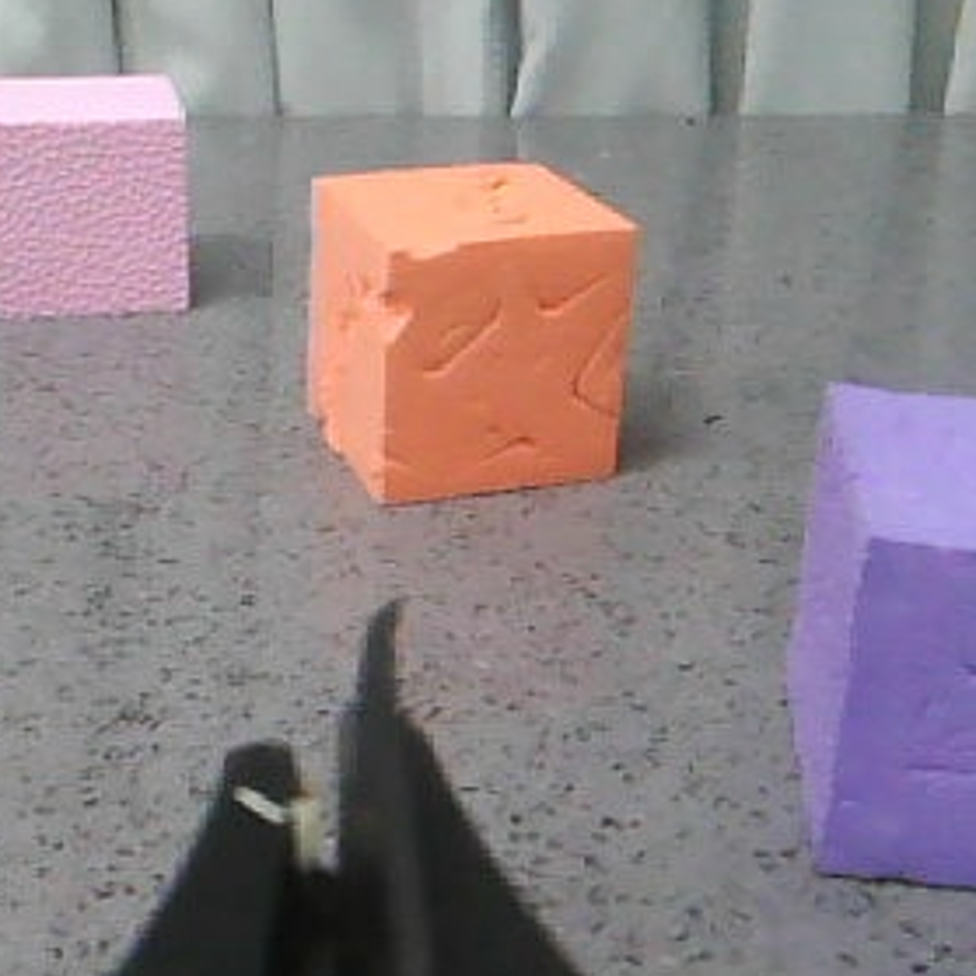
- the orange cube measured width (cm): 8.0
